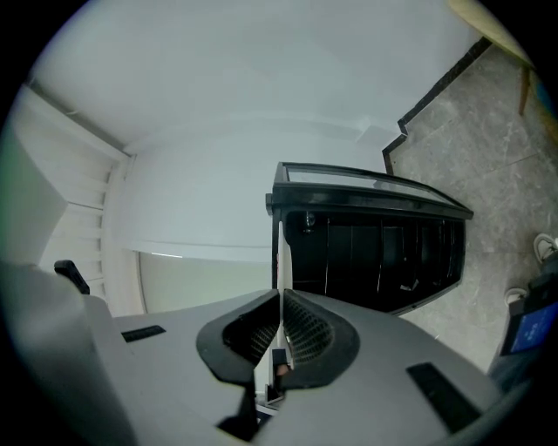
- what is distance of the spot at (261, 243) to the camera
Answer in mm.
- 923 mm
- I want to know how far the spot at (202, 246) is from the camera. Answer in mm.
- 910 mm
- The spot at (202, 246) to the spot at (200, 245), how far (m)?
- 0.026 m
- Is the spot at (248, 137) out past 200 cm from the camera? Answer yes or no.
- No
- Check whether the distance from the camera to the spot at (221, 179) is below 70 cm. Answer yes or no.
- No
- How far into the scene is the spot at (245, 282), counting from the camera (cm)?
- 110.6 cm
